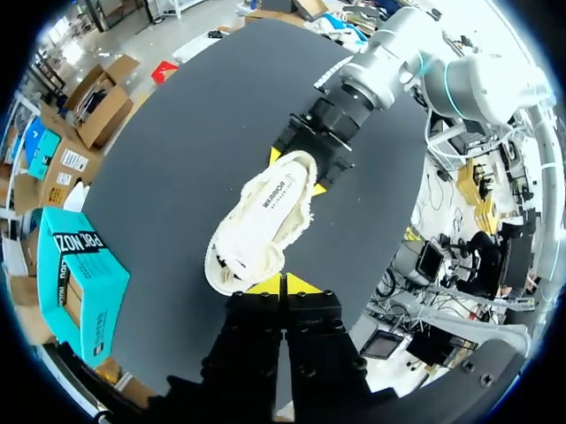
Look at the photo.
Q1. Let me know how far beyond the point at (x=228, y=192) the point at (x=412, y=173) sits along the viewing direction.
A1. 6.8 cm

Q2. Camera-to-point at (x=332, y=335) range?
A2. 6.3 cm

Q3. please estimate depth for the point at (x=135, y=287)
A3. 26.5 cm

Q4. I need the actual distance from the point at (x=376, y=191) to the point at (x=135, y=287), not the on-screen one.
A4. 54.4 cm

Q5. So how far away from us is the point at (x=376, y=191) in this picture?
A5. 36.0 cm

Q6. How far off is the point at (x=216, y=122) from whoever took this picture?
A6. 32.6 cm

